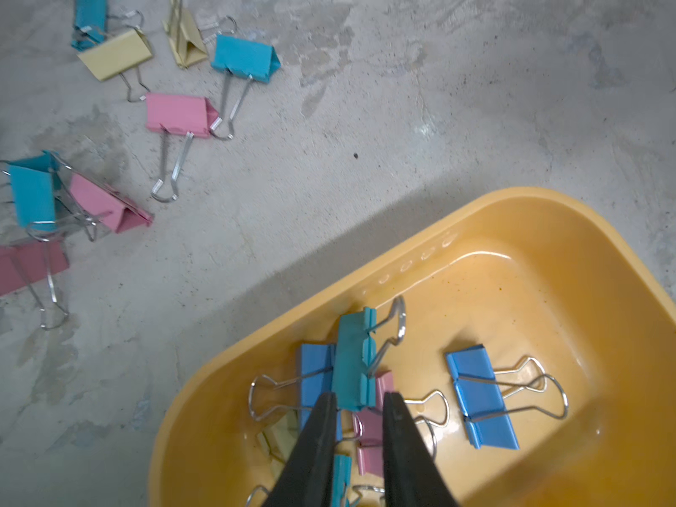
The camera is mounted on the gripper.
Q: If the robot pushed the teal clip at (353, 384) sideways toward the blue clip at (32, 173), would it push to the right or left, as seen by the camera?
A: Left
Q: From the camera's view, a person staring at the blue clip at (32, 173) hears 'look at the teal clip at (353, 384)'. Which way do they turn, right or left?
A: Right
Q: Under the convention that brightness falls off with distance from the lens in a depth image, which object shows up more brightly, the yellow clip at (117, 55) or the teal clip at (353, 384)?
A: The teal clip
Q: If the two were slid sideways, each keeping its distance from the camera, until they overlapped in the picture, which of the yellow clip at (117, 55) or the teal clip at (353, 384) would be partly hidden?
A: The yellow clip
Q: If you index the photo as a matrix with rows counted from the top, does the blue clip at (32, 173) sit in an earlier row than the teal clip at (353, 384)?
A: Yes
